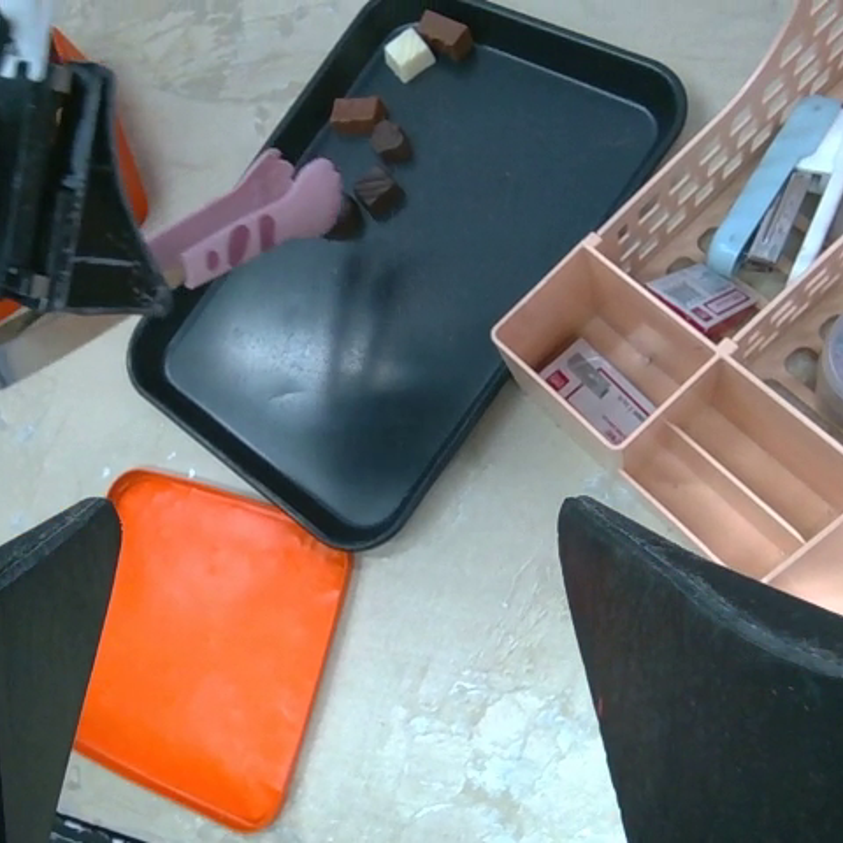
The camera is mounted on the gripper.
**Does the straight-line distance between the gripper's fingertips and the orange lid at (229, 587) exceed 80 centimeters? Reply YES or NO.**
NO

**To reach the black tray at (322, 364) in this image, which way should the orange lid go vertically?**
Up

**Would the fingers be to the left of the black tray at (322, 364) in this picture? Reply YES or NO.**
NO

